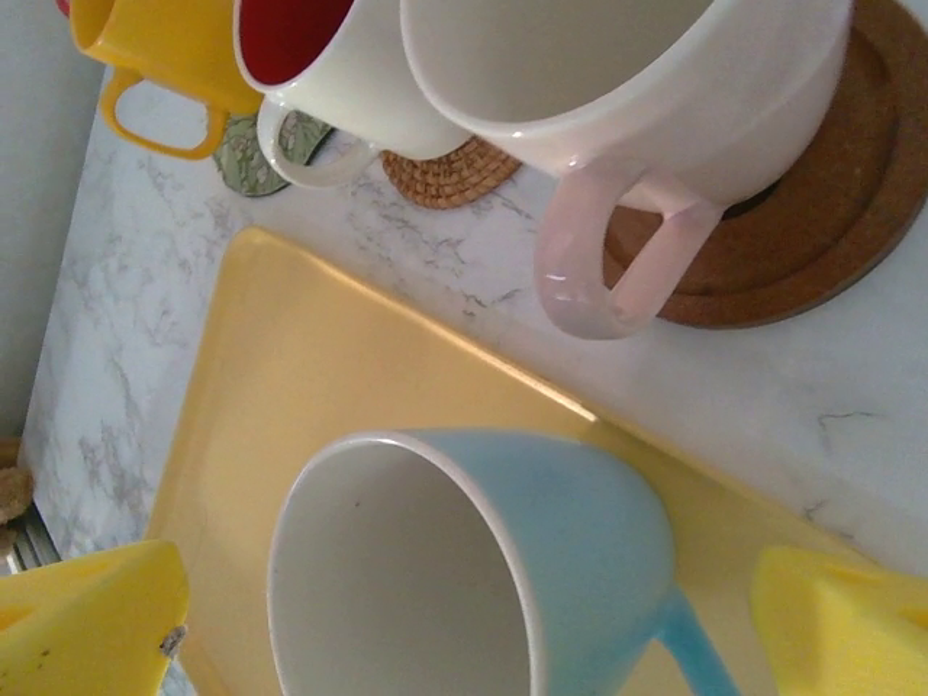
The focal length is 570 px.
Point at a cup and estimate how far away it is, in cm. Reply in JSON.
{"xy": [450, 561], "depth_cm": 18.2}
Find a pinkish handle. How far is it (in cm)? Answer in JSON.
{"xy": [587, 311], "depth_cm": 11.2}
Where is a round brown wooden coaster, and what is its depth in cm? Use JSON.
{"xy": [817, 231], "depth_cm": 15.9}
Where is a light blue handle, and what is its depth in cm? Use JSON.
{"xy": [703, 670], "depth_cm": 14.3}
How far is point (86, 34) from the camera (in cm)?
30.4
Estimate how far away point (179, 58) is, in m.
0.300
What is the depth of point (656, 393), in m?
0.194
